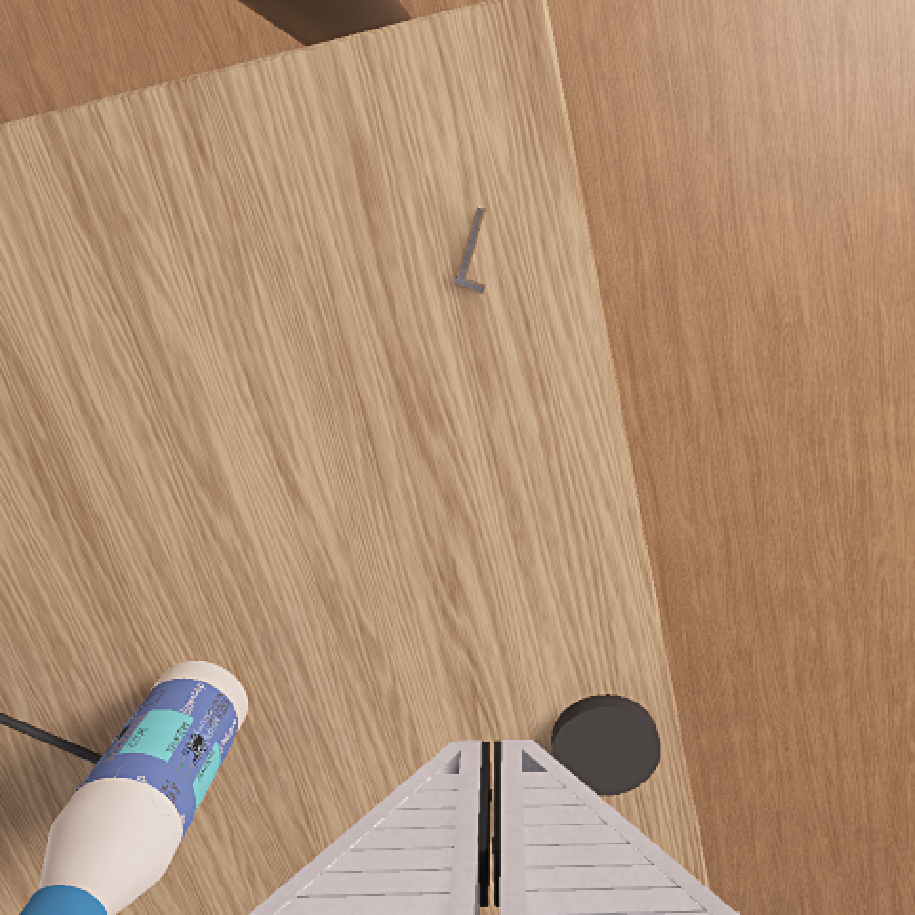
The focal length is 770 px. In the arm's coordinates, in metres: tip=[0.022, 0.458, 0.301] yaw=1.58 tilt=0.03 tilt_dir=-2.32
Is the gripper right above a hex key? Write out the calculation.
Hex key: at (469, 254)
Where the gripper would land: (510, 394)
Error right in the image: about -0.016 m
Error up in the image: about 0.063 m
Image right, in the arm's axes = (cos(yaw), sin(yaw)) = (cos(1.58), sin(1.58)) = (-0.009, 1.000)
Image up, in the arm's axes = (-sin(yaw), cos(yaw)) = (-1.000, -0.009)
Move = error right * image right + error up * image up = -0.016 * (-0.009, 1.000) + 0.063 * (-1.000, -0.009) = (-0.063, -0.017) m
Target = tip + move = (0.022, 0.458) + (-0.063, -0.017) = (-0.041, 0.441) m
Length of the move = sqrt((-0.063)^2 + (-0.017)^2) = 0.065 m
Lined up (within 0.02 m)? 0.065 >= 0.02, so no
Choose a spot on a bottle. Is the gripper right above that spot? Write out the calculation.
Bottle: at (142, 793)
Where the gripper would land: (510, 394)
Error right in the image: about -0.155 m
Error up in the image: about -0.147 m
Image right, in the arm's axes = (cos(yaw), sin(yaw)) = (cos(1.58), sin(1.58)) = (-0.009, 1.000)
Image up, in the arm's axes = (-sin(yaw), cos(yaw)) = (-1.000, -0.009)
Move = error right * image right + error up * image up = -0.155 * (-0.009, 1.000) + (-0.147) * (-1.000, -0.009) = (0.148, -0.154) m
Target = tip + move = (0.022, 0.458) + (0.148, -0.154) = (0.170, 0.304) m
Length of the move = sqrt(0.148^2 + (-0.154)^2) = 0.214 m
Lined up (within 0.02 m)? 0.214 >= 0.02, so no
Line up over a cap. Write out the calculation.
Cap: at (607, 744)
Where the gripper would land: (510, 394)
Error right in the image: about 0.048 m
Error up in the image: about -0.189 m
Image right, in the arm's axes = (cos(yaw), sin(yaw)) = (cos(1.58), sin(1.58)) = (-0.009, 1.000)
Image up, in the arm's axes = (-sin(yaw), cos(yaw)) = (-1.000, -0.009)
Move = error right * image right + error up * image up = 0.048 * (-0.009, 1.000) + (-0.189) * (-1.000, -0.009) = (0.189, 0.050) m
Target = tip + move = (0.022, 0.458) + (0.189, 0.050) = (0.211, 0.508) m
Length of the move = sqrt(0.189^2 + 0.050^2) = 0.196 m
Already lined up (within 0.02 m)? 0.196 >= 0.02, so no
